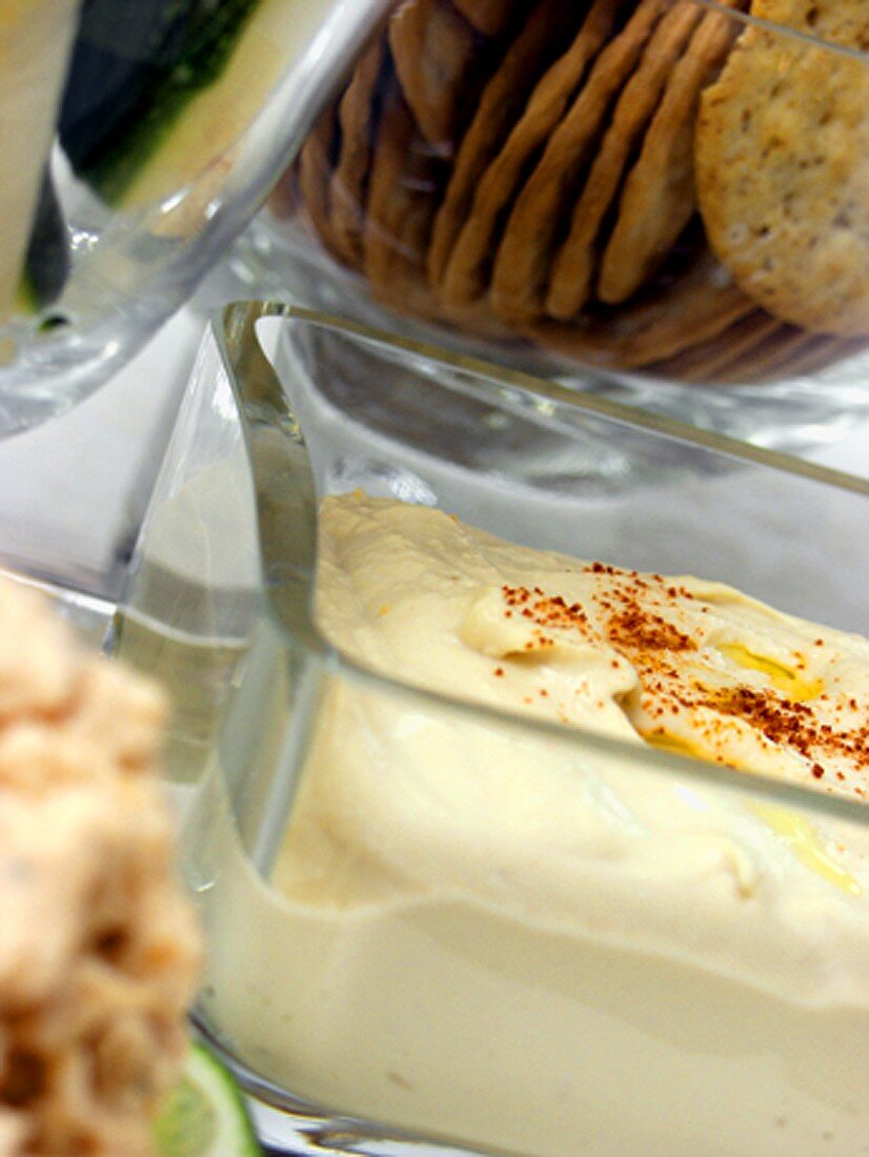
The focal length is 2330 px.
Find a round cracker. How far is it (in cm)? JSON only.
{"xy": [400, 203], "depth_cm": 41.3}
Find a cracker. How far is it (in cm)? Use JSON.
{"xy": [355, 154], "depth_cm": 41.1}
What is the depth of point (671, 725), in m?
0.357
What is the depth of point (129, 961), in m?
0.242
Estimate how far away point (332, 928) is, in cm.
30.4
